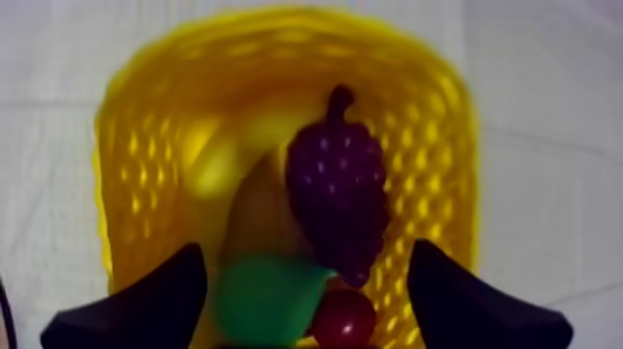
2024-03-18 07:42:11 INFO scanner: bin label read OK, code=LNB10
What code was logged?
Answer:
The logged code is LNB10.
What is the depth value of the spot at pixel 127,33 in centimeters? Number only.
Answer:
22.2
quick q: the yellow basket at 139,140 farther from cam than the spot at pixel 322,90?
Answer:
Nope
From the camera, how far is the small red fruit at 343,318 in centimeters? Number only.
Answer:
22.2
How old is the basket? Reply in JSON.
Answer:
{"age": null, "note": "can't tell from the photo"}
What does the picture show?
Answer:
A yellow basket on a pale surface holds purple grapes, a round red item, a green item and other fruit-like things, with two dark gripper fingers at the bottom.
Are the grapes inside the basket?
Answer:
Yes, the grapes are in the basket.
